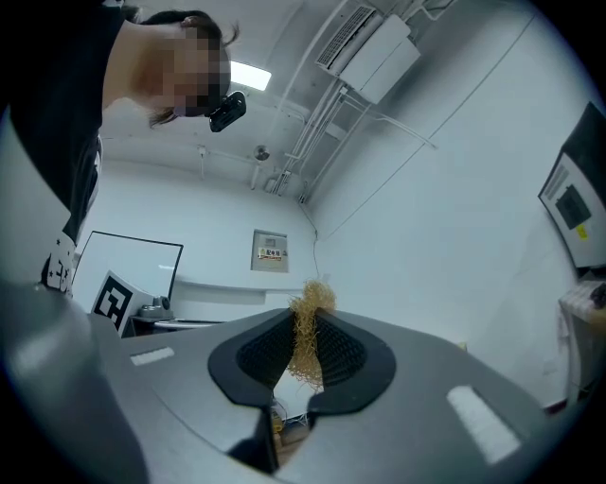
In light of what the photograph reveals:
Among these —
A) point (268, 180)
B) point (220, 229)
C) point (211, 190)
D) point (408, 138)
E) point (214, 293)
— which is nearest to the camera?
point (408, 138)

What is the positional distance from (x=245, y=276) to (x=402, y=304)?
1.511 m

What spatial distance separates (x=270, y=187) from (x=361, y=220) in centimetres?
155.6

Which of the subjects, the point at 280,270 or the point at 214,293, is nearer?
the point at 214,293

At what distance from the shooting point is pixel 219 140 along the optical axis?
162.2 cm

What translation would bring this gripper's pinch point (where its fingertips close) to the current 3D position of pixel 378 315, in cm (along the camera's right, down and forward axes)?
(67.5, 63.8, 98.3)

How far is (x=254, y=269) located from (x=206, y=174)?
5.747 feet

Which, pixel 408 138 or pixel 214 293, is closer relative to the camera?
pixel 408 138

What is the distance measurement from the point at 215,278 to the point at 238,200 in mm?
1168

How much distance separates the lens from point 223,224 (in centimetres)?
168.0

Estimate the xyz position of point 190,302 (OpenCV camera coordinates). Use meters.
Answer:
(-1.148, 0.677, 1.177)

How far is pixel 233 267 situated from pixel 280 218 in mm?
1011

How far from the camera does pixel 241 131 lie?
1605 millimetres

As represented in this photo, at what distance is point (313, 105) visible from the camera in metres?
1.438

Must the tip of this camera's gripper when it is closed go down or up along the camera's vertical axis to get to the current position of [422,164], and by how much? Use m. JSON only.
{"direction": "up", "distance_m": 0.658}

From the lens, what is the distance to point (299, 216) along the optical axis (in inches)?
92.51

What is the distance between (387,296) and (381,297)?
0.221 ft

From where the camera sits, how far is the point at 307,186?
2375 mm

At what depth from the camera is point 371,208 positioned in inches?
54.25

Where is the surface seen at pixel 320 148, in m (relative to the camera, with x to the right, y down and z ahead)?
(0.267, -1.326, 1.941)

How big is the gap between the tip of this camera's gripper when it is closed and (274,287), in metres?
1.575

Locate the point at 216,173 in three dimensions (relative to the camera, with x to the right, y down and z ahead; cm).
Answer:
(-139.3, -103.3, 200.2)

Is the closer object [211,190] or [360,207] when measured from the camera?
[360,207]

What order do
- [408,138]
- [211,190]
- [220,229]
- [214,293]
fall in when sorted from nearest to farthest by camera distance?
[408,138] → [214,293] → [220,229] → [211,190]

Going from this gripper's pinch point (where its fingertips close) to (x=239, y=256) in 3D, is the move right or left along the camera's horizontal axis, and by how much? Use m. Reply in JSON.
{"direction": "left", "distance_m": 0.725}

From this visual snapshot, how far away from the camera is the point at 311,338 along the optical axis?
9.4 centimetres

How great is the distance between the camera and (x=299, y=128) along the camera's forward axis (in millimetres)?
1694
